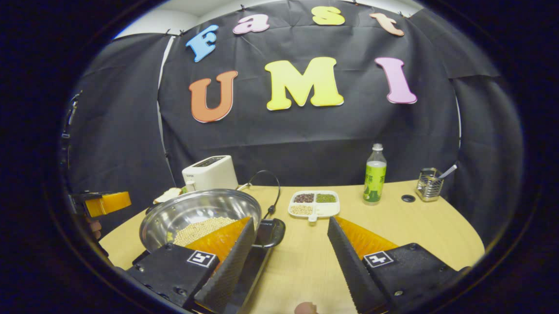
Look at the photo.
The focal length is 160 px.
I'd like the distance from the camera to the green bottle at x=375, y=175.
(a) 40 centimetres
(b) 77 centimetres
(a)
What's the length of the vector from the green bottle at x=375, y=175 to the point at x=365, y=251?
(a) 39 centimetres
(b) 11 centimetres
(c) 21 centimetres
(d) 74 centimetres
(a)
Does the camera see the point at x=376, y=223 from a shorter distance than the point at x=224, y=168?
(a) Yes
(b) No
(a)
What distance separates the point at x=377, y=66 from the camera?
(a) 28 centimetres
(b) 106 centimetres
(c) 54 centimetres
(c)
please estimate depth for the point at x=389, y=250
(a) 6 centimetres
(b) 3 centimetres
(c) 12 centimetres
(d) 2 centimetres
(a)
How far is the point at x=365, y=251 from me, looking through this camera?
(a) 35 centimetres
(b) 7 centimetres
(c) 16 centimetres
(b)
Tell me how far into the scene the point at x=325, y=90 sits, measured from the camera.
(a) 66 centimetres
(b) 34 centimetres
(a)
Tell me if the point at x=393, y=173 is beyond 130 centimetres from the camera.
(a) No
(b) Yes
(a)
